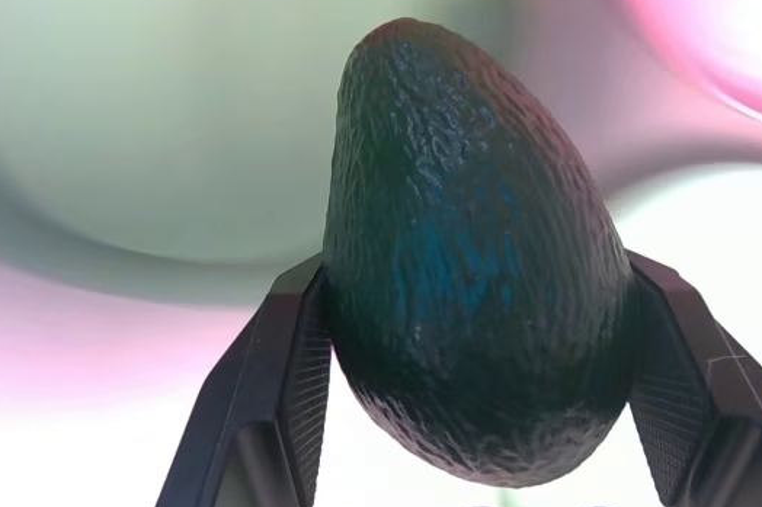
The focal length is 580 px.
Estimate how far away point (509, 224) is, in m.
0.094
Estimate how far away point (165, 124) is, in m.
0.201
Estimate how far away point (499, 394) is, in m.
0.095
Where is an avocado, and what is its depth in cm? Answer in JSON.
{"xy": [482, 298], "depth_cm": 9.3}
